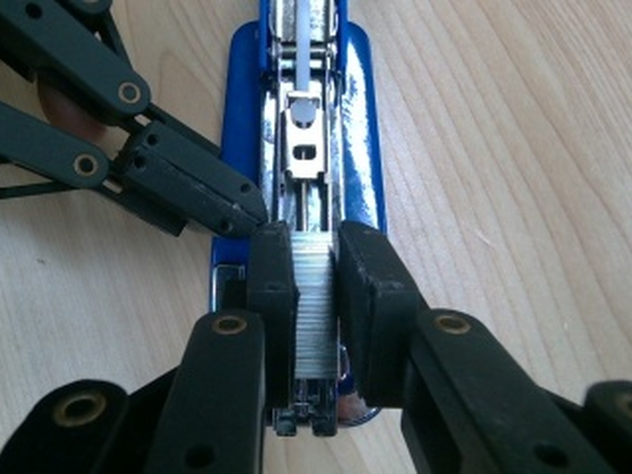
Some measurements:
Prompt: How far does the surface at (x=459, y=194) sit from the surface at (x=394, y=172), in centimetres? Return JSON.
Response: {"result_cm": 2.4}

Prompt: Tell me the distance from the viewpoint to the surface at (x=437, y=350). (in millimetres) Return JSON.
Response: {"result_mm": 64}

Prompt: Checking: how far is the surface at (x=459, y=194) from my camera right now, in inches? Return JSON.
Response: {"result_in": 6.1}

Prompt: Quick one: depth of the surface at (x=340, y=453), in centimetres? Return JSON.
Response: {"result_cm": 13.8}

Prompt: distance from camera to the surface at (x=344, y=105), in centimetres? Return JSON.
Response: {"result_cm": 14.0}

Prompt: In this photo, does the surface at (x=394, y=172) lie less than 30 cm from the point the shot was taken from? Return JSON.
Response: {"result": true}

